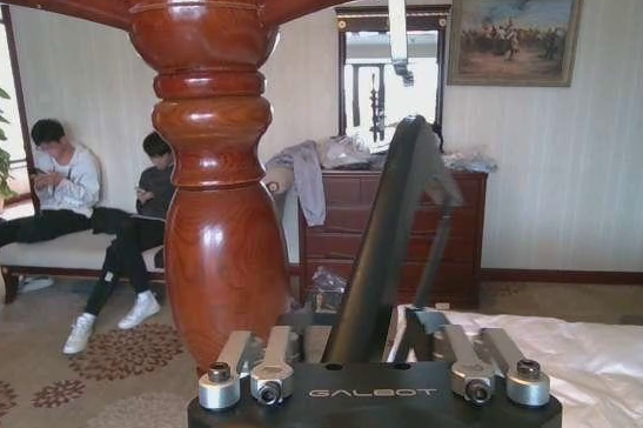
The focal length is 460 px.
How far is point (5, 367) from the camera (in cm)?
230.4
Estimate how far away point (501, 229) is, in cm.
334.2
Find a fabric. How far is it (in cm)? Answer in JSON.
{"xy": [301, 156], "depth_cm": 288.3}
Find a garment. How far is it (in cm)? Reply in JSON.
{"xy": [47, 225], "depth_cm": 309.7}
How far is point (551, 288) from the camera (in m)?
3.286
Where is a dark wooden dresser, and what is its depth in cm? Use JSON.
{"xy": [329, 245], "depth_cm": 298.3}
